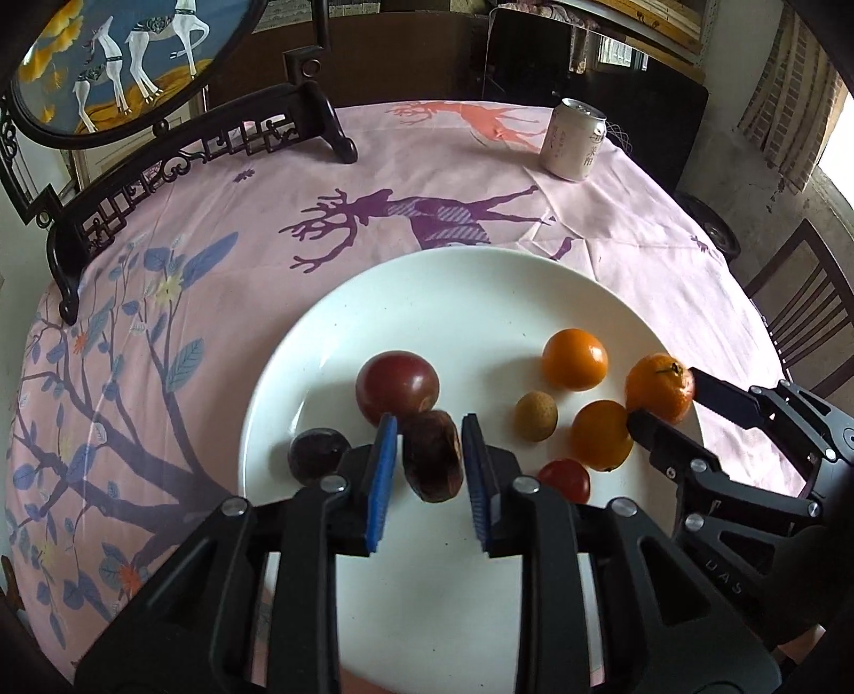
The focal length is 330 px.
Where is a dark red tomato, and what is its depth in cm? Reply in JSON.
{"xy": [397, 385], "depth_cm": 14.4}
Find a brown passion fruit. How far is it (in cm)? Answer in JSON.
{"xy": [432, 454], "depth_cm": 11.9}
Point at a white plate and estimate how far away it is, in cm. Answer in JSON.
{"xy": [427, 613], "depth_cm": 11.8}
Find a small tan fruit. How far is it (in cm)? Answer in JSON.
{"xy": [536, 415], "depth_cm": 15.5}
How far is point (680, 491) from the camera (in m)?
0.09
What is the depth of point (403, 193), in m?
0.28
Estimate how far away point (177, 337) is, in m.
0.19
